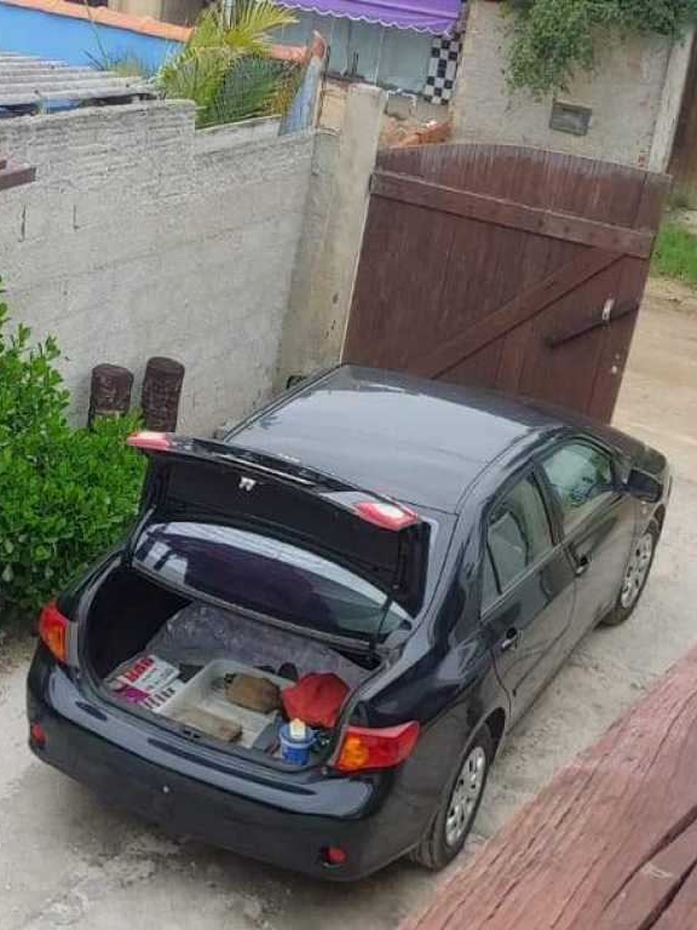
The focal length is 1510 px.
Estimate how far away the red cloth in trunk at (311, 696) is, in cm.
599.2
